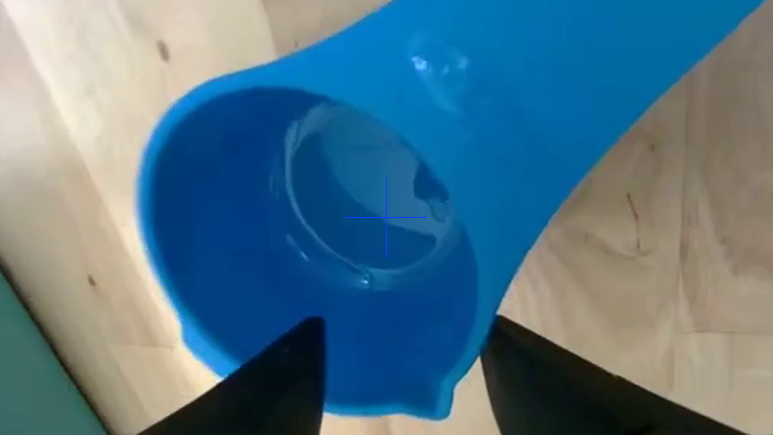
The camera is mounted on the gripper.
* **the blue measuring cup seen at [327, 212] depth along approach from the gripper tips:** 37 millimeters
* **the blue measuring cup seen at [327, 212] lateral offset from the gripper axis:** left: 20 millimeters
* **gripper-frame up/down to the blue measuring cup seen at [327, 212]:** up: 21 millimeters
